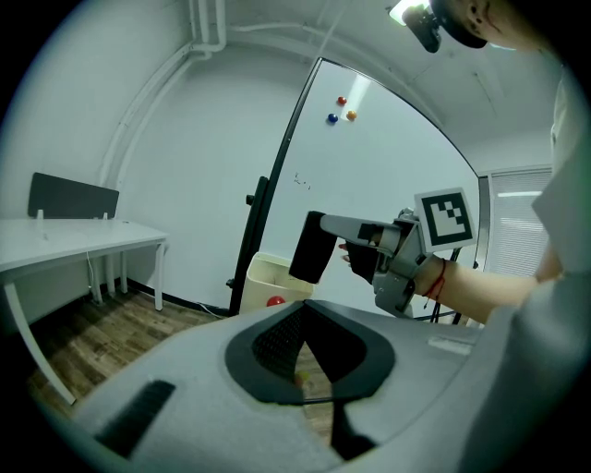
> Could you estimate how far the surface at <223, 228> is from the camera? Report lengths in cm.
109.3 centimetres
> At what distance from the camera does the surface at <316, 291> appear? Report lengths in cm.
33.3 centimetres
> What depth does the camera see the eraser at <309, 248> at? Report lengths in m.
0.215 metres
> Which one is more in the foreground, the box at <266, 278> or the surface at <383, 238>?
the surface at <383, 238>
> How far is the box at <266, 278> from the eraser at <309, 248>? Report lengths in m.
0.111 metres
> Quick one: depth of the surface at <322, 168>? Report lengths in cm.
32.2 centimetres
